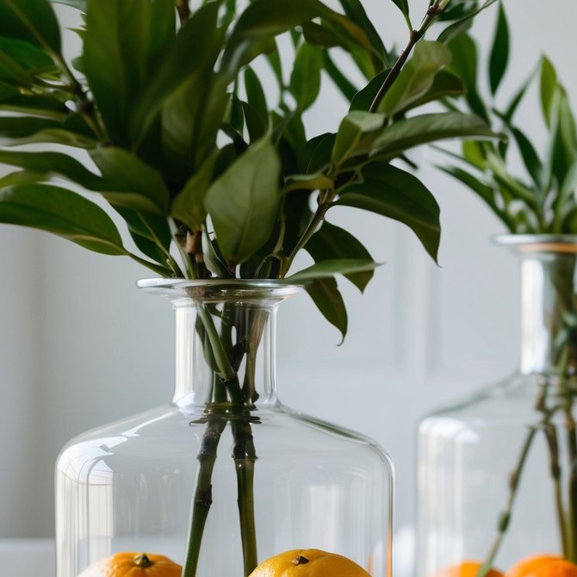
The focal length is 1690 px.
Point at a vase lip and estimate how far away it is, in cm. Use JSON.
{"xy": [222, 290], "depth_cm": 77.2}
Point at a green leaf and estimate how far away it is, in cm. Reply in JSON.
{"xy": [117, 40], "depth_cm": 70.2}
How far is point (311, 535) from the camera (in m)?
0.809
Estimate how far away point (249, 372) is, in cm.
81.2
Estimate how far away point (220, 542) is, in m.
0.798
